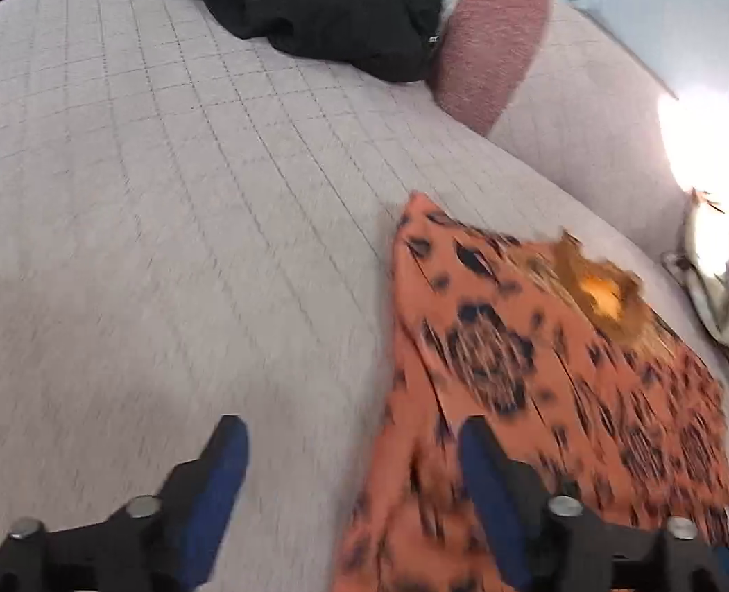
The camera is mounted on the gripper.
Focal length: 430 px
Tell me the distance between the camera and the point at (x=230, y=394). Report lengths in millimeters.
183
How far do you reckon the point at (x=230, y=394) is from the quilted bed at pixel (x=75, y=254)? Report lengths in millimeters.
109
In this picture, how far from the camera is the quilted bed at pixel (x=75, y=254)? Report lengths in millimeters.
181
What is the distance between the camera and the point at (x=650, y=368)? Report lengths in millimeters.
340
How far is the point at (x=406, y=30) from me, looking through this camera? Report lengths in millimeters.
381
